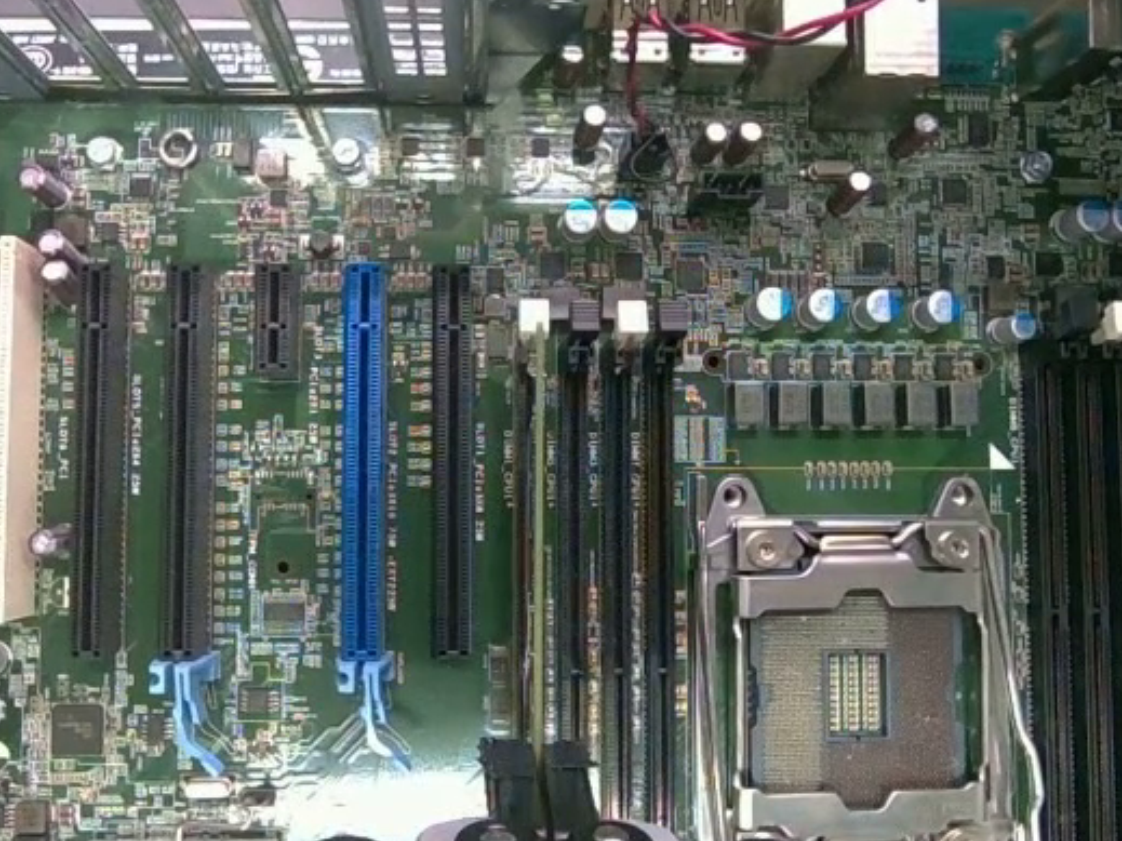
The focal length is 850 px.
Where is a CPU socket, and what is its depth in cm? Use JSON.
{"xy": [852, 682], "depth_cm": 20.2}
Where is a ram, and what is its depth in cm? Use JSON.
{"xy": [532, 552], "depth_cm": 19.9}
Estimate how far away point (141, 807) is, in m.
0.198
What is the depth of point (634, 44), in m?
0.195
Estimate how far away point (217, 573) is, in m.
0.201
